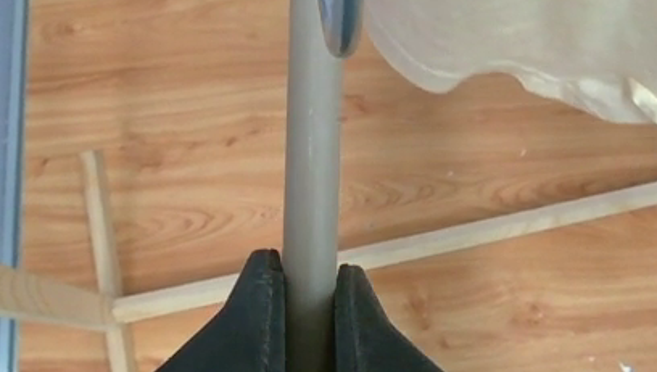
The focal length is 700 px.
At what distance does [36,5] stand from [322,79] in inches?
23.18

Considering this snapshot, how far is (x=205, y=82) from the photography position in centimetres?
60.3

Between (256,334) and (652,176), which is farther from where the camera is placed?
(652,176)

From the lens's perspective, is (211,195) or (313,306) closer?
(313,306)

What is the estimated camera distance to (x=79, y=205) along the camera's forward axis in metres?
0.576

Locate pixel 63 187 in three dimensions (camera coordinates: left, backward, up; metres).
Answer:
(0.223, -0.580, -0.001)

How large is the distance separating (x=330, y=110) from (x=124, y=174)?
1.633 ft

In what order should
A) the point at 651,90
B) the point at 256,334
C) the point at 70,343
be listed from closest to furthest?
the point at 256,334
the point at 651,90
the point at 70,343

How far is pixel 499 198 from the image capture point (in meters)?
0.578

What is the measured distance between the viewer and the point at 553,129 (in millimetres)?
593

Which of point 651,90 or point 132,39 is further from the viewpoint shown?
point 132,39

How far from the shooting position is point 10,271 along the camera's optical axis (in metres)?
0.351

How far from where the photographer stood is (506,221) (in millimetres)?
558

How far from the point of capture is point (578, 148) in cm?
58.8

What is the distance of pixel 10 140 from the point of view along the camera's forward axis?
1.958 feet

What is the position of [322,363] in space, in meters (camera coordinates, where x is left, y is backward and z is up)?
(0.001, -0.116, -0.030)

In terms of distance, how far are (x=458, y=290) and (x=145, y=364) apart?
0.834ft

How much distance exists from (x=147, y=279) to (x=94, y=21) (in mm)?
237

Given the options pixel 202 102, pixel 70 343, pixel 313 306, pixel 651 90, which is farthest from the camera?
pixel 202 102

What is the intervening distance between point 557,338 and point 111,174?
0.388 m

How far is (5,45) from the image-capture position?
0.612 m

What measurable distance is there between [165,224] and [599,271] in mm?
356

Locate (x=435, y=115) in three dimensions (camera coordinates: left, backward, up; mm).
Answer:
(-91, -595, 60)
